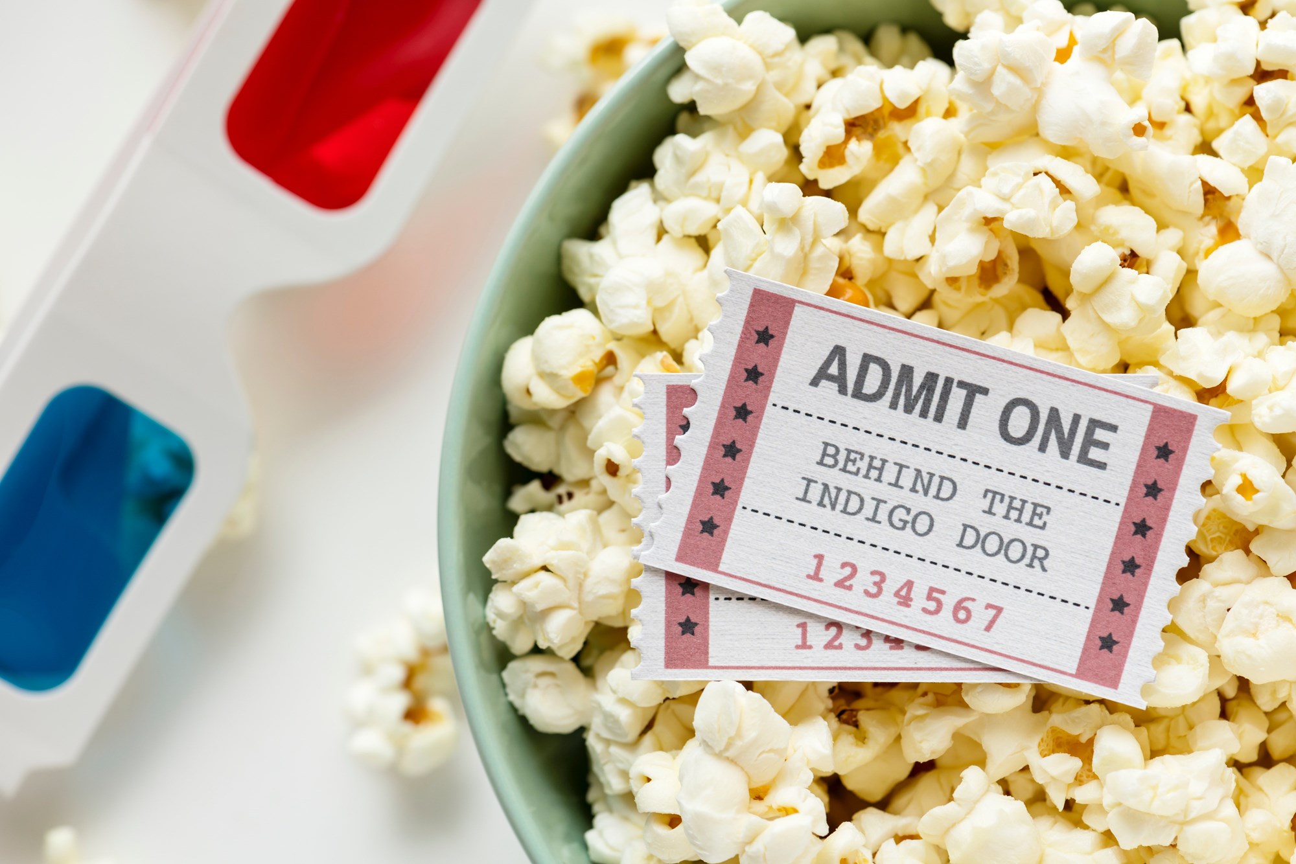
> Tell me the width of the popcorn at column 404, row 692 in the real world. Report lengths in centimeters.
1.6
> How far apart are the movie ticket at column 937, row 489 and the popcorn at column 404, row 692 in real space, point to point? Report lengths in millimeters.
102
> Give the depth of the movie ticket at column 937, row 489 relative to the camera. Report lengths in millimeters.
196
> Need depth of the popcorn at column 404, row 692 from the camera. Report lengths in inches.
10.3
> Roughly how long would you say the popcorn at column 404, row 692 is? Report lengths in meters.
0.028
